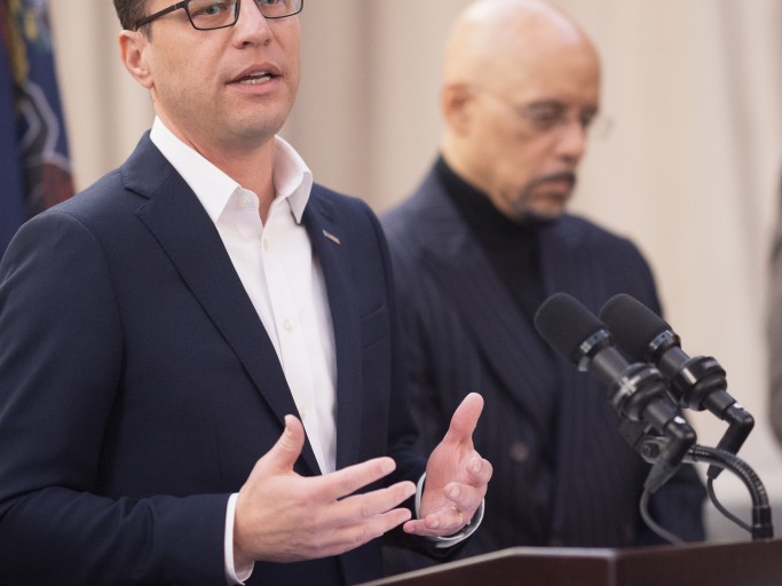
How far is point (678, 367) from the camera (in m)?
4.334
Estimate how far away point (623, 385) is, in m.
4.318
